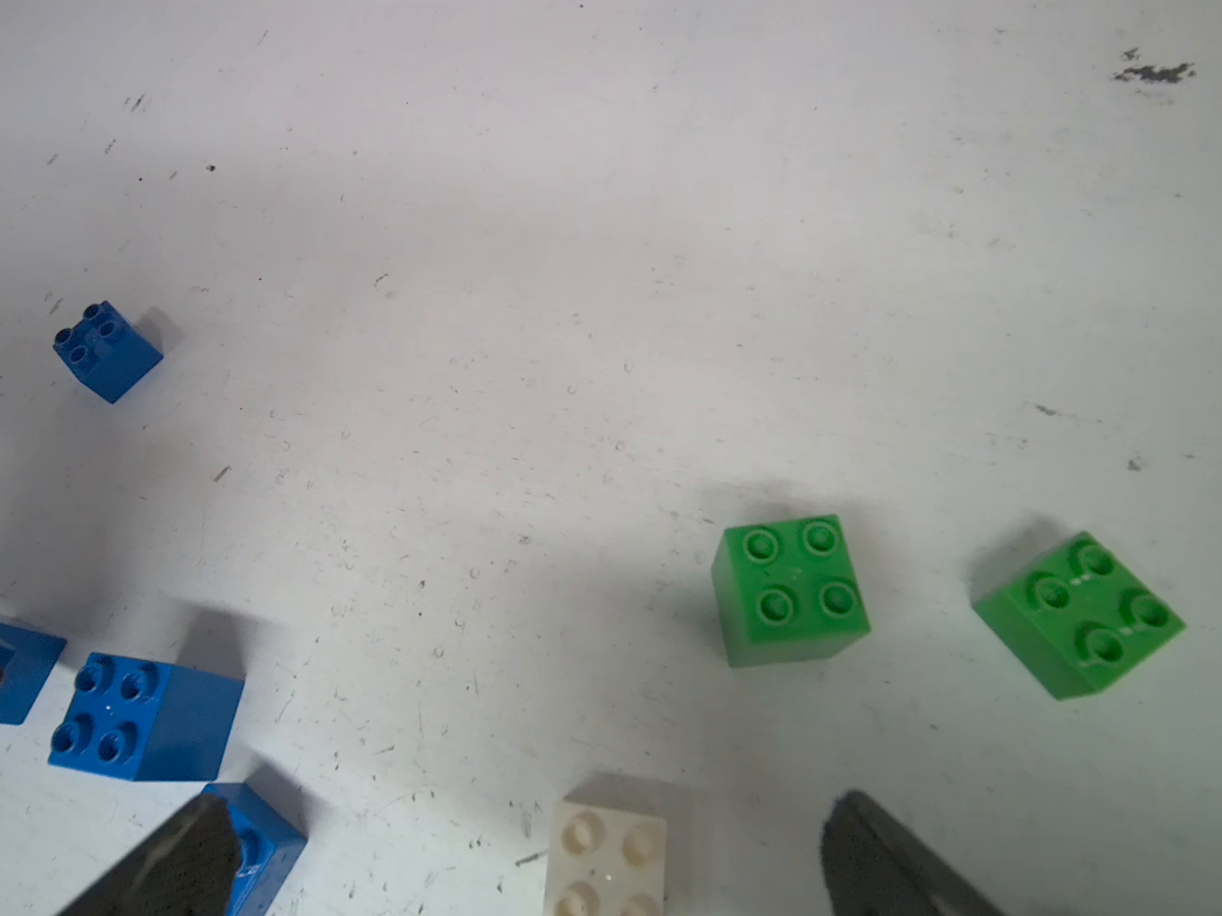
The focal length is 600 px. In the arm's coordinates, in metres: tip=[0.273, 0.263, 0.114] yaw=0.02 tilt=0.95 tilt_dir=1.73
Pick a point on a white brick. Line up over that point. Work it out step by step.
White brick: at (607, 881)
Spot straight below the gripper: (588, 818)
Error right in the image ≈ 0.005 m
Error up in the image ≈ -0.014 m
Image right, in the arm's axes = (cos(yaw), sin(yaw)) = (cos(0.02), sin(0.02)) = (1.000, 0.020)
Image up, in the arm's axes = (-sin(yaw), cos(yaw)) = (-0.020, 1.000)
Move = error right × image right + error up × image up = 0.005 × (1.000, 0.020) + (-0.014) × (-0.020, 1.000) = (0.005, -0.014) m
New position = tip + move = (0.273, 0.263) + (0.005, -0.014) = (0.278, 0.249) m
Length of the move = √(0.005² + (-0.014)²) = 0.015 m
Lined up already (within 0.02 m)? 0.015 < 0.02, so yes
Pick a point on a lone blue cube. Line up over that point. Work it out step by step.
Lone blue cube: at (106, 351)
Spot straight below the gripper: (588, 818)
Error right in the image ≈ -0.214 m
Error up in the image ≈ 0.173 m
Image right, in the arm's axes = (cos(yaw), sin(yaw)) = (cos(0.02), sin(0.02)) = (1.000, 0.020)
Image up, in the arm's axes = (-sin(yaw), cos(yaw)) = (-0.020, 1.000)
Move = error right × image right + error up × image up = -0.214 × (1.000, 0.020) + 0.173 × (-0.020, 1.000) = (-0.217, 0.169) m
New position = tip + move = (0.273, 0.263) + (-0.217, 0.169) = (0.056, 0.432) m
Length of the move = √((-0.217)² + 0.169²) = 0.275 m
Lined up already (within 0.02 m)? 0.275 ≥ 0.02, so no
